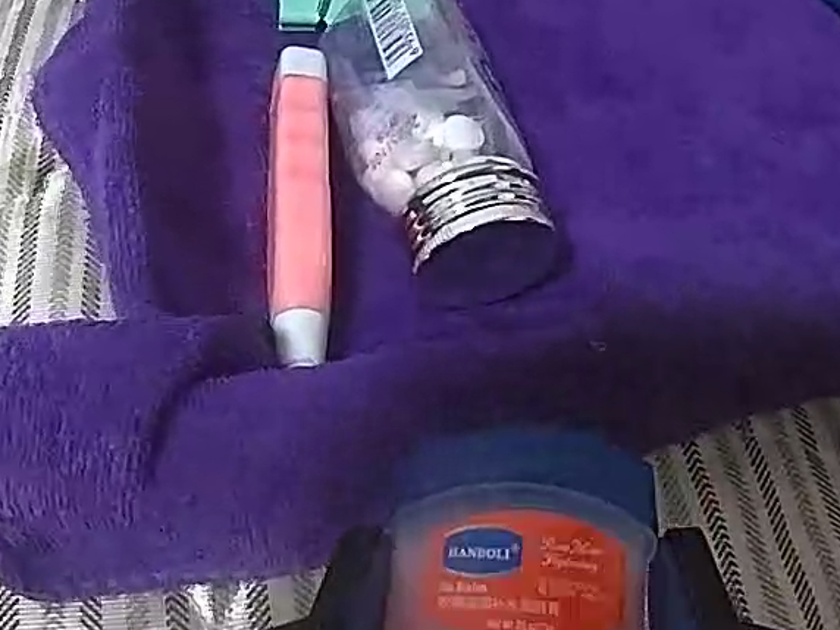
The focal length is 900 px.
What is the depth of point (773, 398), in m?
0.19
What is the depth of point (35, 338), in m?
0.12
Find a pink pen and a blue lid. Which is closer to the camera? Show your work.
Pink pen: pixel (301, 88), depth: about 19.9 cm
Blue lid: pixel (571, 460), depth: about 11.5 cm
Compare the depths: 11.5 < 19.9
Answer: blue lid
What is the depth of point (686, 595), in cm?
10.1
